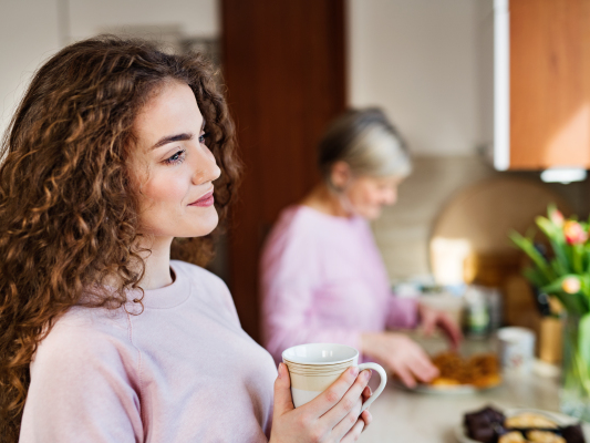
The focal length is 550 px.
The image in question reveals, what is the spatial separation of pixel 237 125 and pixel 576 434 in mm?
1868

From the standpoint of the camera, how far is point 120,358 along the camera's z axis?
0.67 m

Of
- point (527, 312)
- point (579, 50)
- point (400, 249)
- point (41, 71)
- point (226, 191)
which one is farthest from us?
point (400, 249)

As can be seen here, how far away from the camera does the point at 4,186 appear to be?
713mm

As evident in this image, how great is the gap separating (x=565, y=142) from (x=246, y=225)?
56.1 inches

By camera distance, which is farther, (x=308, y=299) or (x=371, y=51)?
(x=371, y=51)

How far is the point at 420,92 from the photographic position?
230 centimetres

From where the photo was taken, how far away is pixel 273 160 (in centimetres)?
254

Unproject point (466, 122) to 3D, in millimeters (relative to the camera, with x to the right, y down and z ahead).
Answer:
(713, -412, 2290)

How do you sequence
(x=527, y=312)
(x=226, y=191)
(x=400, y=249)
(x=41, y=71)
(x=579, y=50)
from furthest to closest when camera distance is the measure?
(x=400, y=249)
(x=527, y=312)
(x=579, y=50)
(x=226, y=191)
(x=41, y=71)

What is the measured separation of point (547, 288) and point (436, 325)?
0.57m

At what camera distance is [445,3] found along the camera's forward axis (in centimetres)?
227

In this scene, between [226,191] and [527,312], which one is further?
[527,312]

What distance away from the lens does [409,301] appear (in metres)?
1.88

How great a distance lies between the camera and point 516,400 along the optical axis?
4.78 ft

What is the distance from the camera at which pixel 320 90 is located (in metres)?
2.50

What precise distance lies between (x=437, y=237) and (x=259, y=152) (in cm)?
89

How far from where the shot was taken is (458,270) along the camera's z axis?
2330 millimetres

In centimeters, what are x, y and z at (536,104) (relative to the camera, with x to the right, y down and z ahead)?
(72, -35, 165)

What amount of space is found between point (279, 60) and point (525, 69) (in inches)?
45.7

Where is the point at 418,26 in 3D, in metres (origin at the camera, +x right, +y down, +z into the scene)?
(0.51, -0.81, 2.29)

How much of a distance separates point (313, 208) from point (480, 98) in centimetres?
94

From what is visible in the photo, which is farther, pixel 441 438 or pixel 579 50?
pixel 579 50
